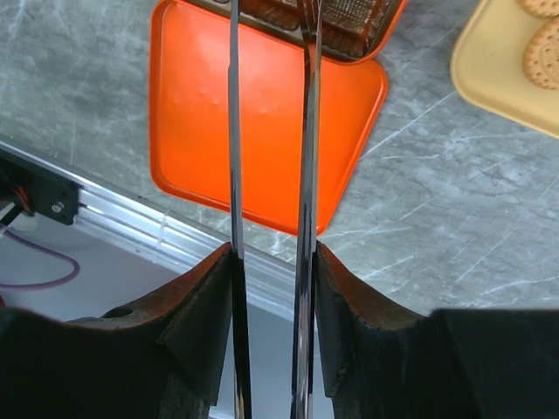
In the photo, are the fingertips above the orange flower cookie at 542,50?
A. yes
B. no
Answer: B
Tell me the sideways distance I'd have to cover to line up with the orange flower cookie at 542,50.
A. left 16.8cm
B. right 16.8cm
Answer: B
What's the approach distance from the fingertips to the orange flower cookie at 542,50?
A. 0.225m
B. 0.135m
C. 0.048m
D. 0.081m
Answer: B
